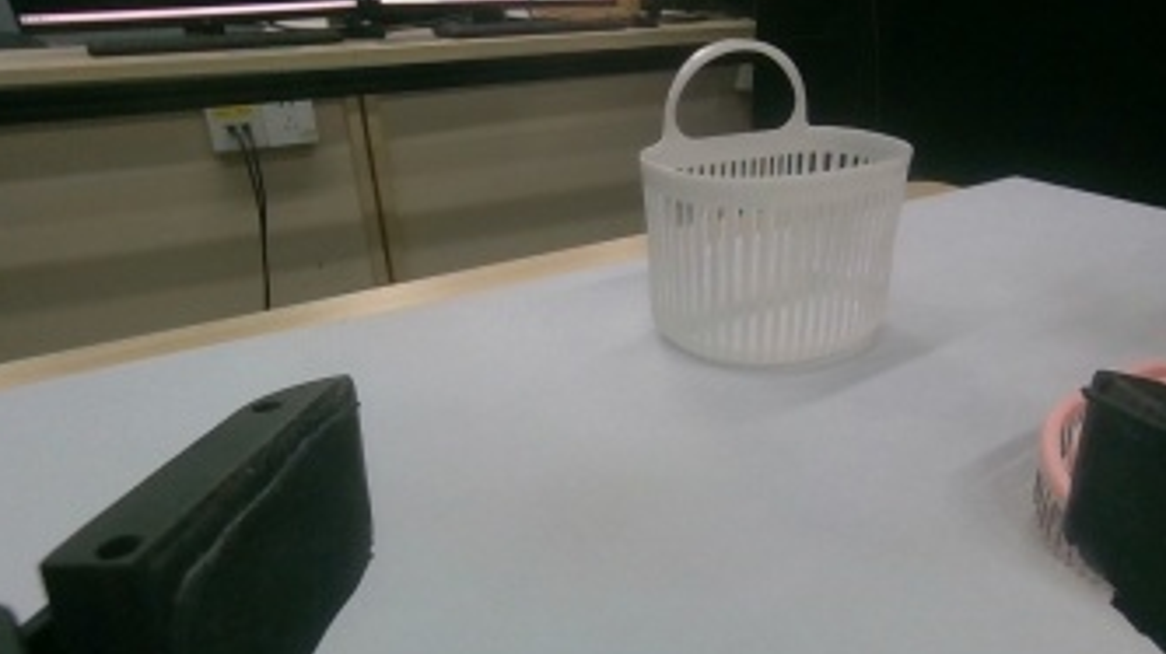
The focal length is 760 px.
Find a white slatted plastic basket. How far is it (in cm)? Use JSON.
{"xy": [779, 201], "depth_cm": 32.4}
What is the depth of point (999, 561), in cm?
24.8
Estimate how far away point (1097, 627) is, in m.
0.220
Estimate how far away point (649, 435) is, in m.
0.317
